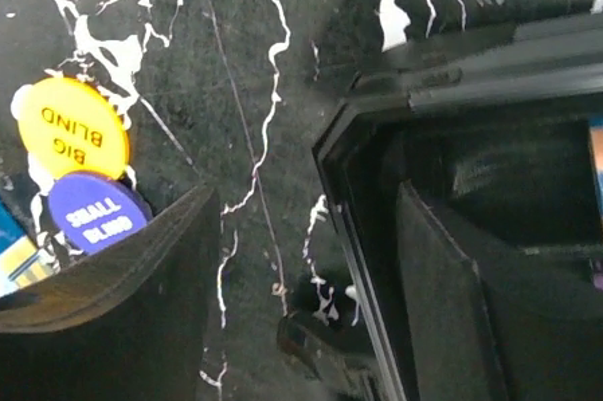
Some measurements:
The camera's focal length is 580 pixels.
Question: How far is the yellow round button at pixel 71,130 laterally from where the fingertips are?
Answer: Approximately 0.087 metres left.

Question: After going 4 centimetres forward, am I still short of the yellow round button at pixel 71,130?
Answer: yes

